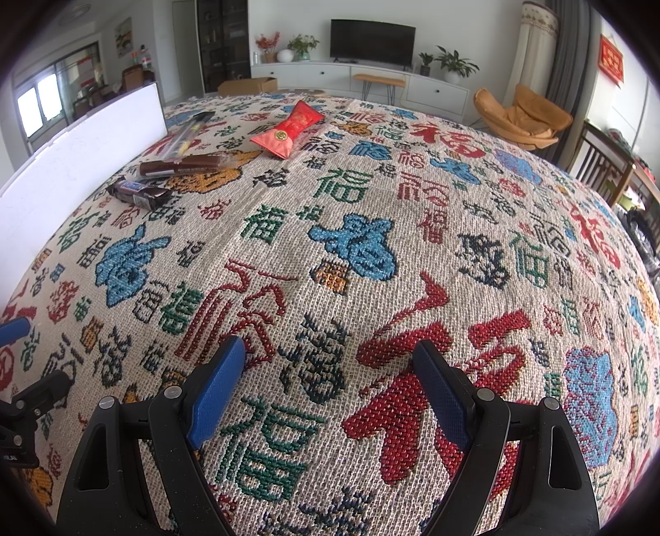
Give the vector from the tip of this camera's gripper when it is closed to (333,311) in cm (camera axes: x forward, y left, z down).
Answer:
(0.2, -0.3, -1.7)

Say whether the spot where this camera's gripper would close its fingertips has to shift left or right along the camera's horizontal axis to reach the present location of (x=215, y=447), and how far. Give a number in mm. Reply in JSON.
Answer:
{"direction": "left", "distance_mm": 49}

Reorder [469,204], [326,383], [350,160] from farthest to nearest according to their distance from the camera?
[350,160], [469,204], [326,383]

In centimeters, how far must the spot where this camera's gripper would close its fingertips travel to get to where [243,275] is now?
6.3

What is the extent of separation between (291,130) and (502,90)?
2.789 meters

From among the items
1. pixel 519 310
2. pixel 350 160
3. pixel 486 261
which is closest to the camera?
pixel 519 310

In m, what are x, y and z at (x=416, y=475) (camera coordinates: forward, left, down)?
(0.079, -0.039, 0.088)

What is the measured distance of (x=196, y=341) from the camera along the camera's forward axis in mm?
117

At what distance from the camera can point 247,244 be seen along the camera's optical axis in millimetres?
160

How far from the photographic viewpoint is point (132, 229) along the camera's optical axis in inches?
6.80

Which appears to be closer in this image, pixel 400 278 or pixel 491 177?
pixel 400 278

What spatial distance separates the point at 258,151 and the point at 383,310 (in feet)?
0.719

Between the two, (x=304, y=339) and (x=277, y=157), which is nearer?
(x=304, y=339)

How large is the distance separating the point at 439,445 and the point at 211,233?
18.8 centimetres

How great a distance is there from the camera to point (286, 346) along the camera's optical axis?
118mm

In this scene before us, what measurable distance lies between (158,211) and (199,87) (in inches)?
157.69

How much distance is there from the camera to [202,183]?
0.209 m

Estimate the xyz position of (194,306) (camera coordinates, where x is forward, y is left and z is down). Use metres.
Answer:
(0.129, 0.074, 0.019)

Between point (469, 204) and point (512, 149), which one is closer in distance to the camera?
point (469, 204)

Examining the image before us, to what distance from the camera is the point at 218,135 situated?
0.961 feet

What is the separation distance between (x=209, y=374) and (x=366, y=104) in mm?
474

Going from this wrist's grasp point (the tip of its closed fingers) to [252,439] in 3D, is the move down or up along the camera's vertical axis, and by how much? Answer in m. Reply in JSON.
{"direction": "down", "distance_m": 0.035}

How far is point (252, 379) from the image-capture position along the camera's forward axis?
10.7 centimetres

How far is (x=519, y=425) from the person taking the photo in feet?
0.166

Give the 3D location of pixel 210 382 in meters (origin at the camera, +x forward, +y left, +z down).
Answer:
(0.074, 0.039, 0.037)

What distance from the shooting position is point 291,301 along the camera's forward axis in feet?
0.435

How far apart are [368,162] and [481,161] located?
0.172 metres
